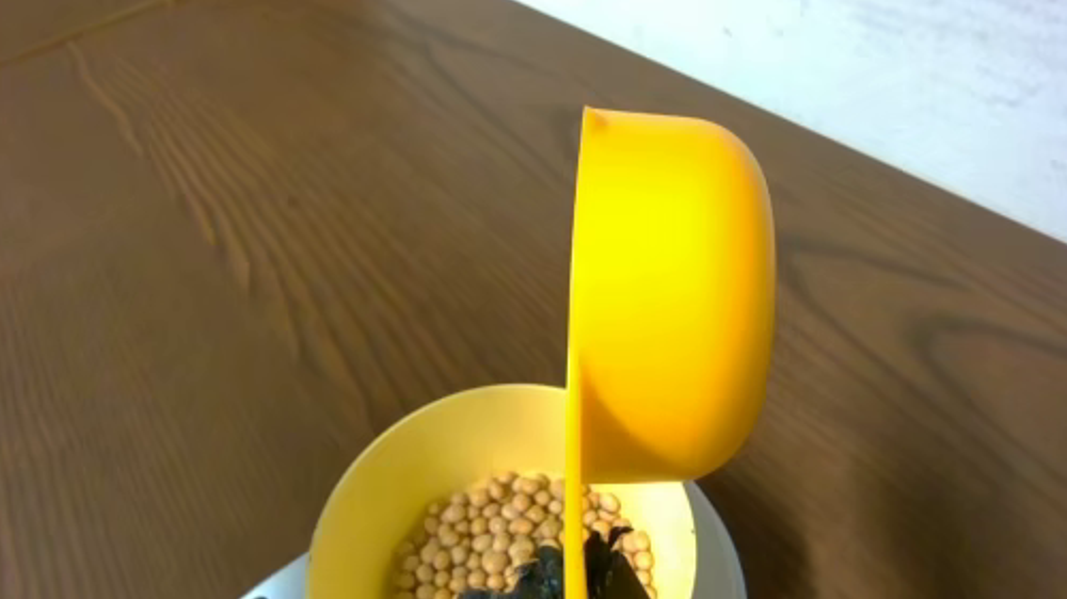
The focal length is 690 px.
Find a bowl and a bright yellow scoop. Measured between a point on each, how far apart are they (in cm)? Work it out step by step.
Bowl: at (483, 433), depth ~ 25.5 cm
Bright yellow scoop: at (673, 237), depth ~ 9.9 cm
Offset in the image plane ~ 6.1 cm
Depth offset = 25.5 - 9.9 = 15.6 cm
Straight-line distance = sqrt(offset in the image plane**2 + depth offset**2) = sqrt(6.1**2 + 15.6**2) = 16.8 cm
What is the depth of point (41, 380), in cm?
39.8
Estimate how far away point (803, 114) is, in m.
0.464
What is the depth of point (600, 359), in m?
0.099
